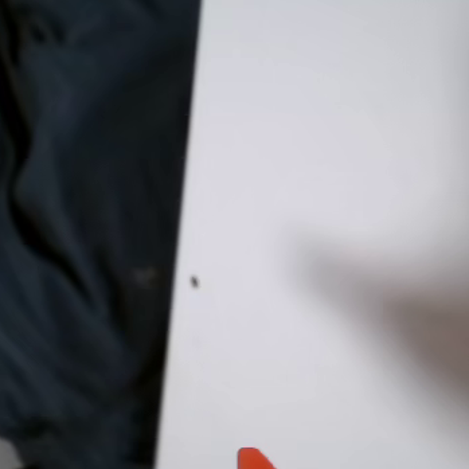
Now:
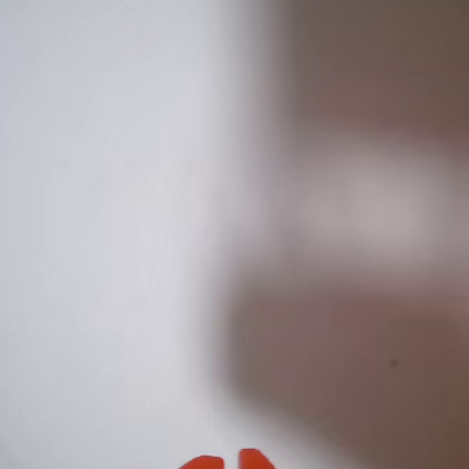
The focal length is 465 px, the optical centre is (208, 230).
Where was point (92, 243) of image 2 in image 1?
[394, 259]
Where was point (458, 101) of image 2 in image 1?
out of view
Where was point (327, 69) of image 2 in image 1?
out of view
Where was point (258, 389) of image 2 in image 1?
out of view
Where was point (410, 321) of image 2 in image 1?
out of view
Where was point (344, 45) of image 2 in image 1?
out of view
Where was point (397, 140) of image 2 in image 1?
out of view
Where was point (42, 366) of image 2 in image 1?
[291, 352]
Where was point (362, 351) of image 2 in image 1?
out of view
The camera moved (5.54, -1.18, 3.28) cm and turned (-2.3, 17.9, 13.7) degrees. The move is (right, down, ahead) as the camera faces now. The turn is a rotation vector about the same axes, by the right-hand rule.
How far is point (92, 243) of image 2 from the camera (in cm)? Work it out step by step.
In image 1: (394, 259)
Lens distortion: small
Without the rotation = (394, 259) rotated by (2.3, -17.9, -13.7) degrees = (240, 214)
Shift in x = 240 - 92 = 148 px
Pixels from centre = 240 - 208 = 32 px
Depth = (focal length * move right - pixels from centre * move ahead) / shift = (465 * 5.54 - 32 * 3.28) / 148 = (2576.1 - 104.96) / 148 = 2471.14 / 148 = 16.7 cm
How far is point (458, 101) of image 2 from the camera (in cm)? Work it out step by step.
In image 1: out of view, so can't triangulate
Estimated depth: about 9.6 cm
